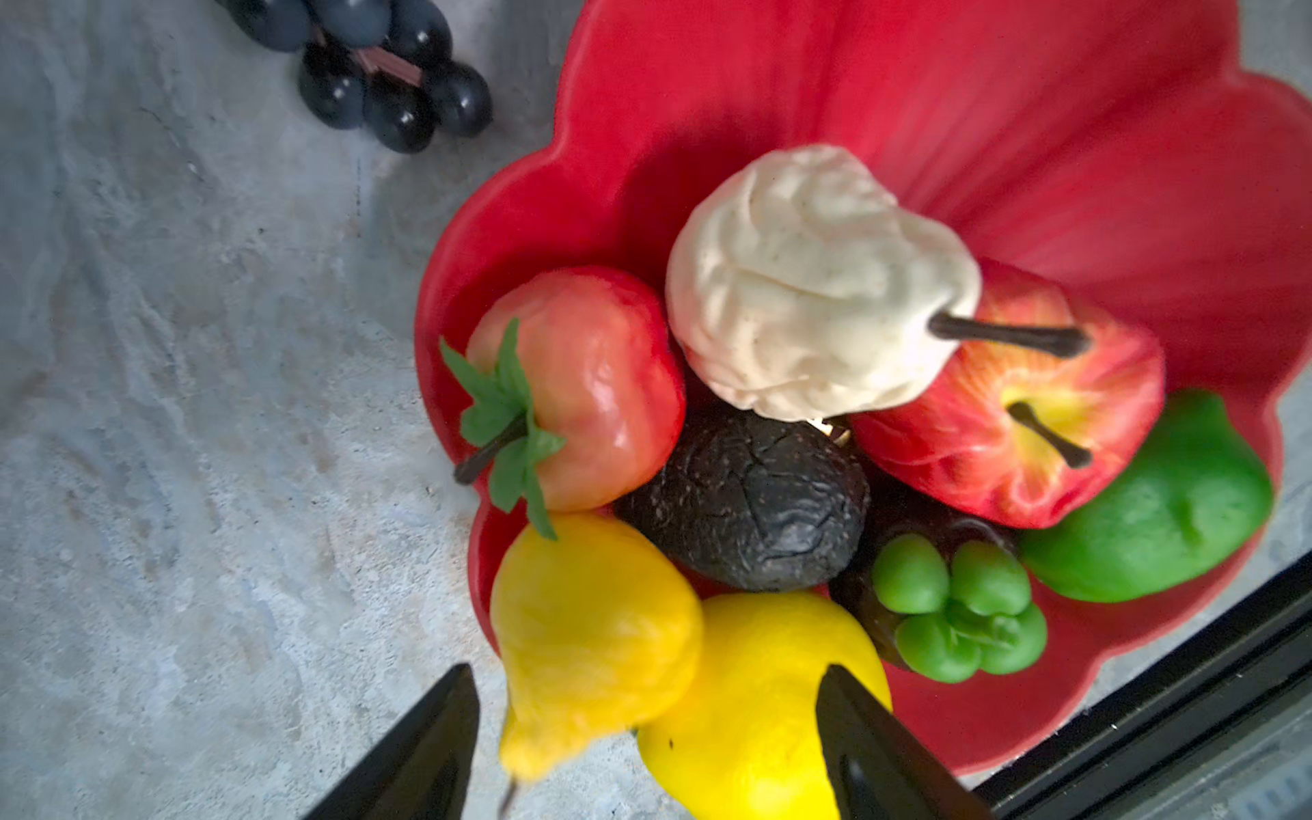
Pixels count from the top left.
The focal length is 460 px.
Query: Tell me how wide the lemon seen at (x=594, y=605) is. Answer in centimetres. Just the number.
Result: 5.0
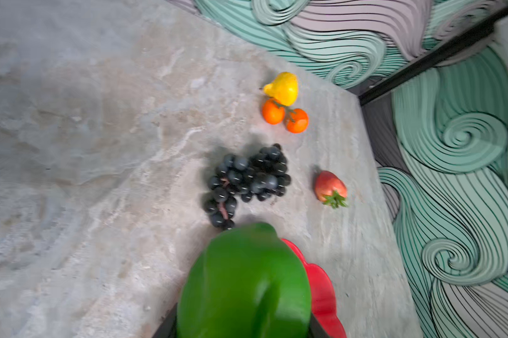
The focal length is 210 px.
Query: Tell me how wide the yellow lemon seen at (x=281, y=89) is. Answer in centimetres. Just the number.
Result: 5.1
